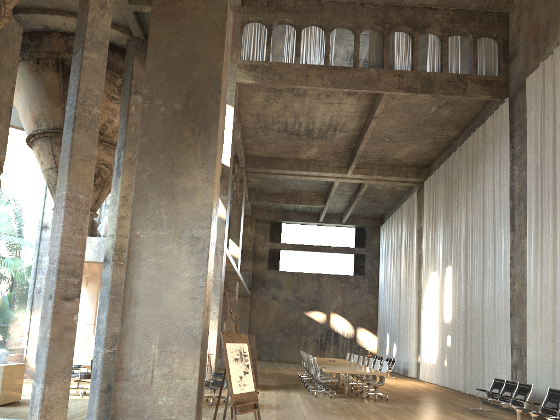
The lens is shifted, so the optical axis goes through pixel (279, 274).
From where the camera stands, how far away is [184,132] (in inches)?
261

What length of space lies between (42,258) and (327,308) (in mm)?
19429

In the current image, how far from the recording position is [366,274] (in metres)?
30.3

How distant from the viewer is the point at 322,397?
12595 millimetres

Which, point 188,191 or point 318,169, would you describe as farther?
point 318,169

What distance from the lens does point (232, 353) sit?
636 cm

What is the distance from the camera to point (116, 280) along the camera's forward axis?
7498 millimetres

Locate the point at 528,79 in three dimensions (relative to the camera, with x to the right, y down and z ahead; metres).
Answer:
(6.51, -5.13, 12.62)

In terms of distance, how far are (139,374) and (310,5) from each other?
41.5ft

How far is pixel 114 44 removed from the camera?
27.1 feet

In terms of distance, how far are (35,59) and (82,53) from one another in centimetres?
297

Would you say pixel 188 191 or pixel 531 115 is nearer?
pixel 188 191

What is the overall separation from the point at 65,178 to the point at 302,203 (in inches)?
843

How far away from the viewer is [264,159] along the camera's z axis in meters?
21.3

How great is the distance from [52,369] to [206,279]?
211cm

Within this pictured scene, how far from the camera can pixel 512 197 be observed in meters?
13.5

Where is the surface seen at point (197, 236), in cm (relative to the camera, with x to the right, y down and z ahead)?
(-110, -52, 644)

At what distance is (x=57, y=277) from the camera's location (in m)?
5.59

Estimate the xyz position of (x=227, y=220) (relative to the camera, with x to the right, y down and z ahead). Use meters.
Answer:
(-1.51, -1.57, 13.93)

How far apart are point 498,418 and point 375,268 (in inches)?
787

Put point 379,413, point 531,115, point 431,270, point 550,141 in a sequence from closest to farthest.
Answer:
point 379,413 → point 550,141 → point 531,115 → point 431,270

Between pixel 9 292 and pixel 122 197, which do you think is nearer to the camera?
pixel 122 197

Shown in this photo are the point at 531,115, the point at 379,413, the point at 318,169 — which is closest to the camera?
the point at 379,413
